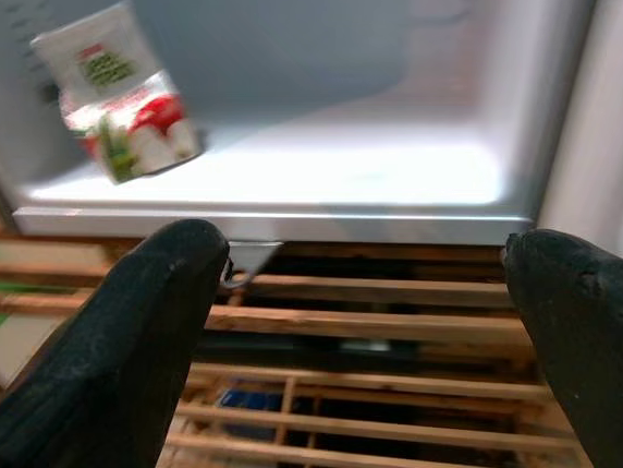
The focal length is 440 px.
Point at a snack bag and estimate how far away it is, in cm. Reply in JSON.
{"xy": [121, 105], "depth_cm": 31.9}
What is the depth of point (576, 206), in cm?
20.2
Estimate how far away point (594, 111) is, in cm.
18.2
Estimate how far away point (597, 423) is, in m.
0.07
